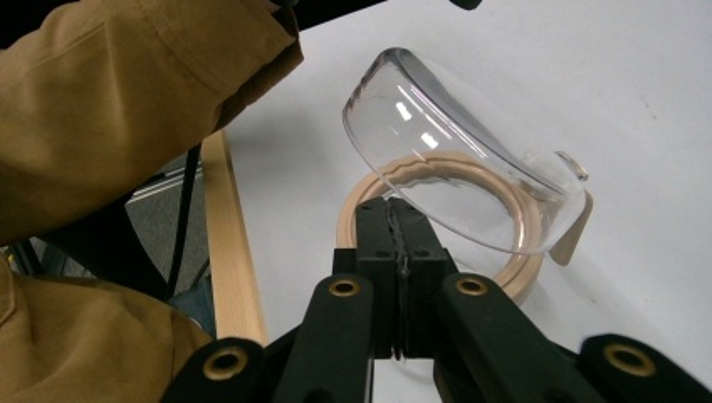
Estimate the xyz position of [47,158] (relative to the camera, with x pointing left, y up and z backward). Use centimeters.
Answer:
(19.5, 2.7, -22.9)

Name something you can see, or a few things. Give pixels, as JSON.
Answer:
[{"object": "lid", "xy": [454, 155]}, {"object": "ring", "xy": [348, 219]}]

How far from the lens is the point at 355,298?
6.7cm

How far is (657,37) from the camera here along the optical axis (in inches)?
13.05

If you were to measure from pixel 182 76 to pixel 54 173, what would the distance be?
107mm

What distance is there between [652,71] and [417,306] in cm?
35.5

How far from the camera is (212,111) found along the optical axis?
0.251 meters

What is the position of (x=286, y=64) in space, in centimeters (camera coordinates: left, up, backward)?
(4.8, 9.6, -25.5)

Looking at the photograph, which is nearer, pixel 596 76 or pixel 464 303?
pixel 464 303

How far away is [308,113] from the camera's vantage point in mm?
347

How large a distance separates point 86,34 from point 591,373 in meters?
0.274

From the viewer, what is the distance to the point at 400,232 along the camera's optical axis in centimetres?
9.1

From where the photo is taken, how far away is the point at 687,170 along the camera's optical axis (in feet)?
0.789

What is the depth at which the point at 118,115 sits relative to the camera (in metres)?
0.227

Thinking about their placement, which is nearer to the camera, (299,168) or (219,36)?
(219,36)

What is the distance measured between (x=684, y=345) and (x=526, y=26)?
1.071 feet

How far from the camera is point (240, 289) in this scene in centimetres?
24.3

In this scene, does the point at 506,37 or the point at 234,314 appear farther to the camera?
the point at 506,37
